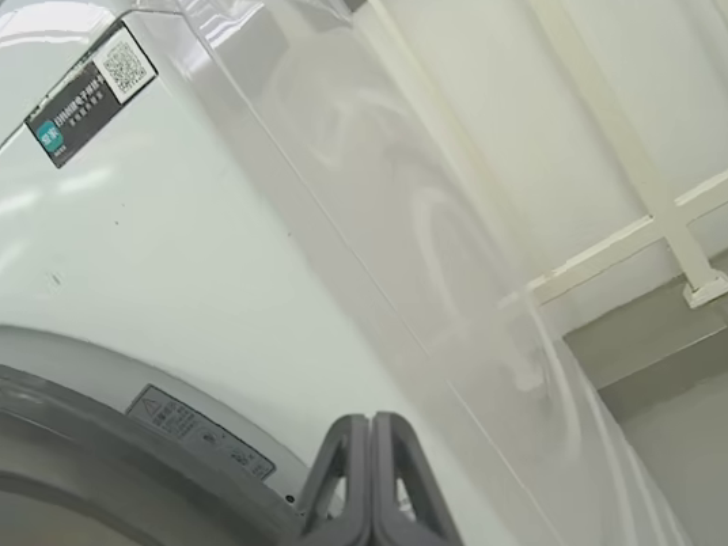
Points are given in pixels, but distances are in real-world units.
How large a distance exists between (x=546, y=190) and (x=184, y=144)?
1062 mm

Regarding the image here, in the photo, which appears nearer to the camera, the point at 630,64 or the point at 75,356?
the point at 75,356

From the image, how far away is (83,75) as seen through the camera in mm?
292

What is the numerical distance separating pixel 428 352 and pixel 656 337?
3.060 feet

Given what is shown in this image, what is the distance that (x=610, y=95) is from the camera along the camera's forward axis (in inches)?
44.67

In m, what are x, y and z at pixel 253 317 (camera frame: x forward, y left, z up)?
(0.307, 0.052, -0.020)

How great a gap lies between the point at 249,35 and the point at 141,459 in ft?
0.779

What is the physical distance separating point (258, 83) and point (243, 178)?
92 millimetres

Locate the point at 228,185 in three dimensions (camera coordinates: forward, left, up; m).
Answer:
(0.292, 0.059, 0.037)

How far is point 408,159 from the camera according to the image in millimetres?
568

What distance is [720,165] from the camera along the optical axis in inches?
47.04

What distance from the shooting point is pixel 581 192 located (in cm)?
125.2

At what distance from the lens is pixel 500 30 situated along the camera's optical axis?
122.0 cm

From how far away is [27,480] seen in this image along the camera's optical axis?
0.313m

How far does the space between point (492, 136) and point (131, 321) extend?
1.040m

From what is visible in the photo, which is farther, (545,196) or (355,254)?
(545,196)

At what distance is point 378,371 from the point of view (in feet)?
0.985

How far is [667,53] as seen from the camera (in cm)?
117.5

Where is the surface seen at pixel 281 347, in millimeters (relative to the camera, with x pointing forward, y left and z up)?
(308, 39, -34)

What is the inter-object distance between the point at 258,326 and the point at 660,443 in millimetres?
896

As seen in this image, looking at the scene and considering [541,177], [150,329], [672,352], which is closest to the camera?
[150,329]

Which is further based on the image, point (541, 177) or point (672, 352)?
point (541, 177)

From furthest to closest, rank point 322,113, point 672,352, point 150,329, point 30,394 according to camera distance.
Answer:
1. point 672,352
2. point 322,113
3. point 150,329
4. point 30,394
